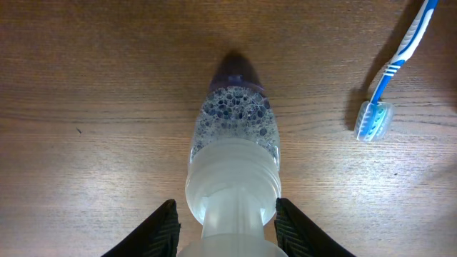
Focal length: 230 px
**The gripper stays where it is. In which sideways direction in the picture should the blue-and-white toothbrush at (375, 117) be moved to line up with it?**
left

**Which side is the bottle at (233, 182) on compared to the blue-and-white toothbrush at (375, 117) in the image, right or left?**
left

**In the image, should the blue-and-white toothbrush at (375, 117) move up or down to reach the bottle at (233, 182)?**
down

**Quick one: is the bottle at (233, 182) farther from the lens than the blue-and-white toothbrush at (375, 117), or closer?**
closer

